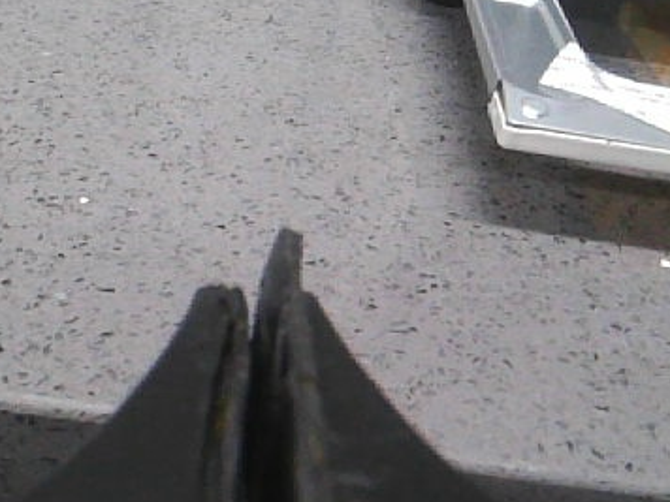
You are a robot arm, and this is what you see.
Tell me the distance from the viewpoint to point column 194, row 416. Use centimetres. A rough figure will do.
9 centimetres
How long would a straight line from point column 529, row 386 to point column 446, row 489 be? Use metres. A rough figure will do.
0.14 metres
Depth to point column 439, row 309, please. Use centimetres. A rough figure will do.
23 centimetres
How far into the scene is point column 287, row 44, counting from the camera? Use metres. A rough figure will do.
0.34 metres
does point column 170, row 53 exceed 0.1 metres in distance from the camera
Yep
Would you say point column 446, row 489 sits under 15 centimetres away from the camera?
Yep
